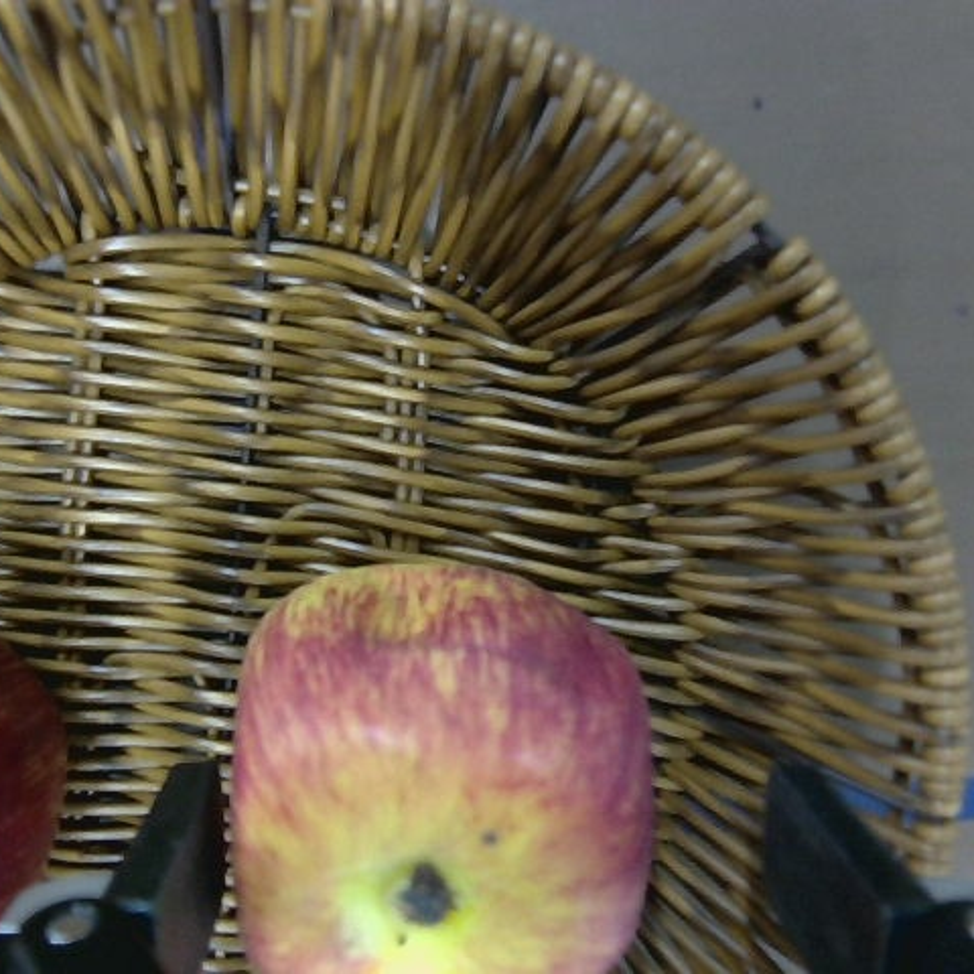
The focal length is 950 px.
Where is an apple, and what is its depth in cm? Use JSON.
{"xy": [443, 796], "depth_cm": 12.3}
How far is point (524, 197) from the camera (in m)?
0.151
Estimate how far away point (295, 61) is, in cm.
14.0
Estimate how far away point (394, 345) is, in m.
0.175
